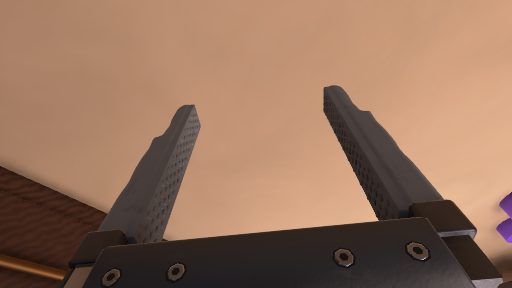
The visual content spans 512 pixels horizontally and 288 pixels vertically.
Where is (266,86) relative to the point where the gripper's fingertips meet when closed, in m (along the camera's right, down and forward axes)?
(0.020, -0.097, 0.375)

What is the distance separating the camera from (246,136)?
2.066 ft

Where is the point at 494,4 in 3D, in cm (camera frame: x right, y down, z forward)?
(44.5, -26.0, 48.2)

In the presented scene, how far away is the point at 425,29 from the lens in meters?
0.499

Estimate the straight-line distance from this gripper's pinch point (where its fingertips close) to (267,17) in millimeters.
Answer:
343

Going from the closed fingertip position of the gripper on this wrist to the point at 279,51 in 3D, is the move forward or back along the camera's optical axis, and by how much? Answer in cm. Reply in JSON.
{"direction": "forward", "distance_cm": 32.6}

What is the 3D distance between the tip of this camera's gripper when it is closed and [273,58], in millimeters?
364

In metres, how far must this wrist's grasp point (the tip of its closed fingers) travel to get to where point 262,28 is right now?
0.345

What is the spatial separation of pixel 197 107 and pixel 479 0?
1.877 ft

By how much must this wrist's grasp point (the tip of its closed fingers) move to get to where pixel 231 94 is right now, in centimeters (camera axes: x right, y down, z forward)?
(-5.4, -8.1, 37.7)

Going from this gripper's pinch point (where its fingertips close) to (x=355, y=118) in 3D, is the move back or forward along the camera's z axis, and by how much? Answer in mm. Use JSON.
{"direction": "back", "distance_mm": 46}

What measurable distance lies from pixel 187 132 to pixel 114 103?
460 mm

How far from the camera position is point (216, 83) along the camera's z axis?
1.713ft

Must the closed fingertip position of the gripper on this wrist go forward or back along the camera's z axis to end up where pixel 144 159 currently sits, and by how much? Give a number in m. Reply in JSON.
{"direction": "back", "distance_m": 0.050}

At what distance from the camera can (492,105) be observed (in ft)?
2.171

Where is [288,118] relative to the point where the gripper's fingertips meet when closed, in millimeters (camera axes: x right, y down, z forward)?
(74, -36, 441)

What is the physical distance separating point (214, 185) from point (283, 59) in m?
0.410

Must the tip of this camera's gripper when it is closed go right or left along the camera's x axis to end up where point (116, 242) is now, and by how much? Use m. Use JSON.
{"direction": "left", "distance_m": 0.044}

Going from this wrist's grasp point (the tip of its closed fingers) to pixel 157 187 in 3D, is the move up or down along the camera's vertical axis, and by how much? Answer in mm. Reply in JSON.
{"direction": "down", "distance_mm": 41}

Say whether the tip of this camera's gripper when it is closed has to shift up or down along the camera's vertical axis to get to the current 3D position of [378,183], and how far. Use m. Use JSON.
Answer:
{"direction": "down", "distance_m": 0.037}
